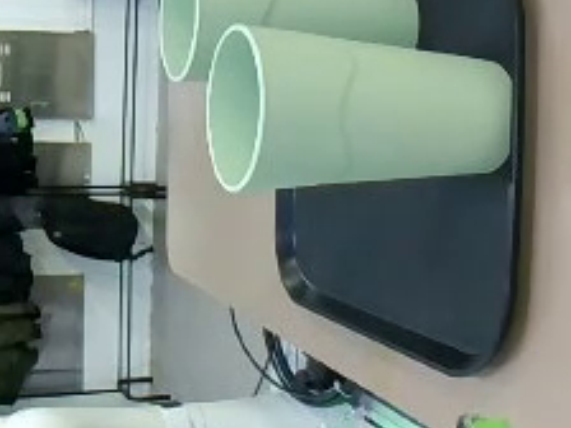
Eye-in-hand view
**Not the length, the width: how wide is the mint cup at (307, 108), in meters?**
0.071m

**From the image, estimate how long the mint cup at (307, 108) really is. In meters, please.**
0.170m

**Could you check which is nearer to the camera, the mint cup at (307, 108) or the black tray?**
the mint cup

